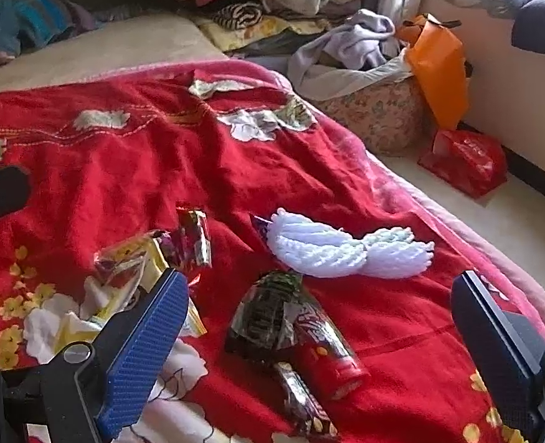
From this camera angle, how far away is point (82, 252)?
12.09 inches

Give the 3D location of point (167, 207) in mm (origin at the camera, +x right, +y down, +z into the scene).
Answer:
(-107, -13, 380)

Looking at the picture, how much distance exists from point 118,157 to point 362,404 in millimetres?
396

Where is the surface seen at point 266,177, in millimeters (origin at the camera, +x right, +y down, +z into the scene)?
(-7, -47, 416)

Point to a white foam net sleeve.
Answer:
[347, 250]

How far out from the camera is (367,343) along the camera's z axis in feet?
0.898

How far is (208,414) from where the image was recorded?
0.227m

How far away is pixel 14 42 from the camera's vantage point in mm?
1084

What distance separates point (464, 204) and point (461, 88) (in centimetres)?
49.7

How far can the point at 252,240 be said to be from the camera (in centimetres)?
35.3

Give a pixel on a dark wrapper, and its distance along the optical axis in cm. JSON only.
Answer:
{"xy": [272, 314], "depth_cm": 26.7}

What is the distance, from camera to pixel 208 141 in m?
0.482

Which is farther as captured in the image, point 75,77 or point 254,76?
point 75,77

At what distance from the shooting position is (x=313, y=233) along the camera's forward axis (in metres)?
0.278

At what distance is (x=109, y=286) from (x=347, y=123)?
1.327 m

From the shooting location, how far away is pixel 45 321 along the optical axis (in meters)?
0.262

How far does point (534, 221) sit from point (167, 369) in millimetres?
1403

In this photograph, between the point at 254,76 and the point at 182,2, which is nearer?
the point at 254,76

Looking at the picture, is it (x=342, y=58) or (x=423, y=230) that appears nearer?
(x=423, y=230)

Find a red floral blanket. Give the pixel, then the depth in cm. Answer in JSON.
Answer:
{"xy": [260, 152], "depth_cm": 47.6}
